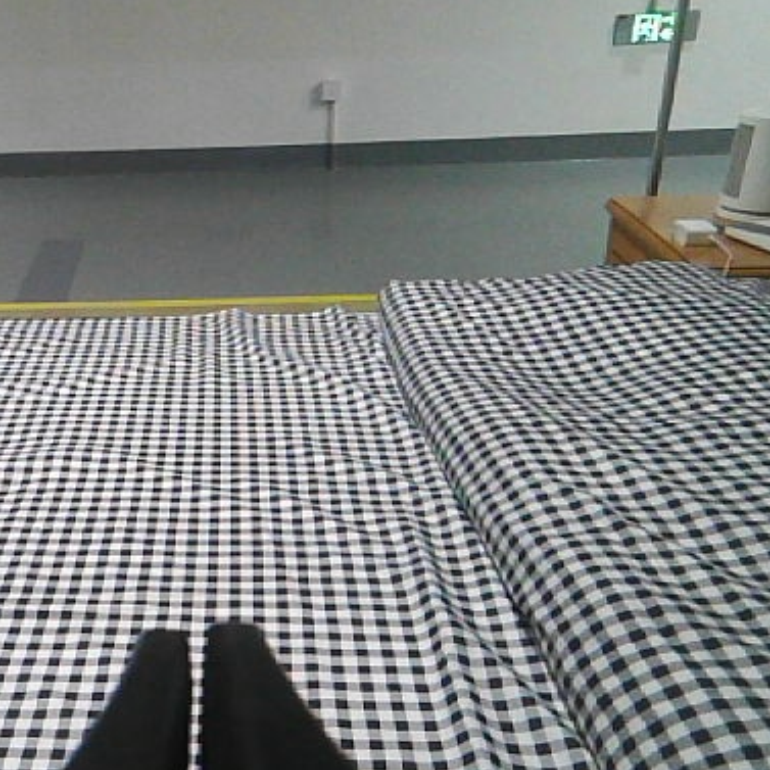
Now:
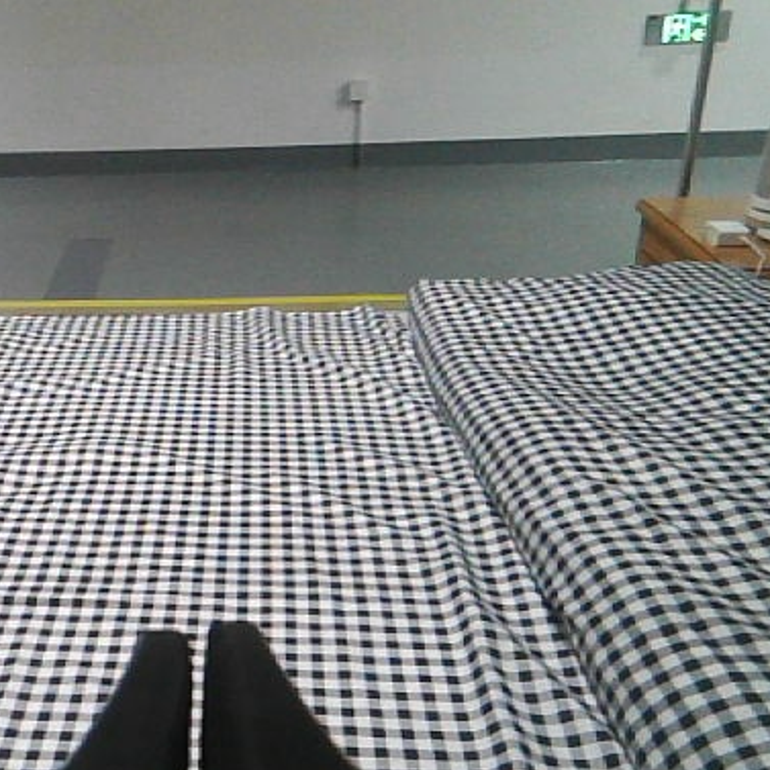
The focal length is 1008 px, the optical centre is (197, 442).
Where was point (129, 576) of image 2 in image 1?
[95, 587]
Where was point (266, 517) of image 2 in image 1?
[236, 524]
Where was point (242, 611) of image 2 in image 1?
[209, 621]
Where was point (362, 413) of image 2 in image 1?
[333, 416]
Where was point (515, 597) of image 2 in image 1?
[484, 602]
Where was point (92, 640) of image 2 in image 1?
[57, 653]
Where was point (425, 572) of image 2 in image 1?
[395, 578]
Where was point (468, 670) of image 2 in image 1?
[437, 678]
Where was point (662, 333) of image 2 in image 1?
[631, 334]
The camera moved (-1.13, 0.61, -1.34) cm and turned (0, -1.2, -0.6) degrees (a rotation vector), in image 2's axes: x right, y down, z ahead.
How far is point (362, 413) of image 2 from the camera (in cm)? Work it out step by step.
Same point in image 1: (333, 416)
Lens distortion: small
Without the rotation = (333, 416) rotated by (0, 1.2, 0.6) degrees = (355, 417)
Shift in x = 355 - 362 = -7 px, too small to triangulate
Depth ≈ 120.6 cm
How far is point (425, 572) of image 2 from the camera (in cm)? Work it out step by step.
Same point in image 1: (395, 578)
Lens distortion: small
Without the rotation = (395, 578) rotated by (0, 1.2, 0.6) degrees = (416, 581)
Shift in x = 416 - 425 = -9 px, too small to triangulate
Depth ≈ 90.2 cm
